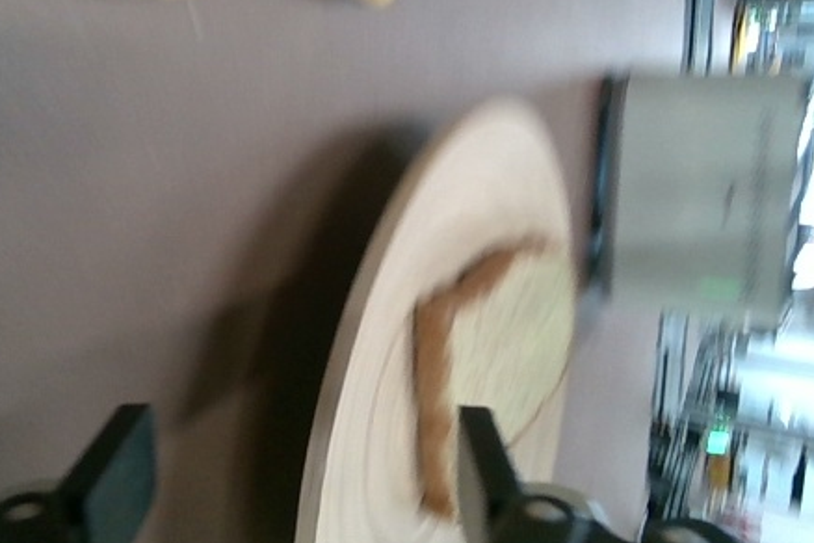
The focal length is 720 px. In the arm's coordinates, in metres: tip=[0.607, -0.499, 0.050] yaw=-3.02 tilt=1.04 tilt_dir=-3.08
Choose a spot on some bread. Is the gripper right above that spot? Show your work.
Bread: pixel (495, 331)
Spot straight below the gripper: (117, 409)
Offset right in the image ≈ 0.229 m
Offset up in the image ≈ -0.043 m (measured parallel to the ground, though from here the point appears above the landing spot)
Image right, in the arm's axes = (cos(yaw), sin(yaw)) = (cos(-3.02), sin(-3.02)) = (-0.993, -0.121)
Image up, in the arm's axes = (-sin(yaw), cos(yaw)) = (0.121, -0.993)
Move = offset right × image right + offset up × image up = 0.229 × (-0.993, -0.121) + (-0.043) × (0.121, -0.993) = (-0.233, 0.015) m
New position = tip + move = (0.607, -0.499) + (-0.233, 0.015) = (0.374, -0.484) m
Length of the move = √((-0.233)² + 0.015²) = 0.233 m
Lined up (within 0.02 m)? 0.233 ≥ 0.02, so no
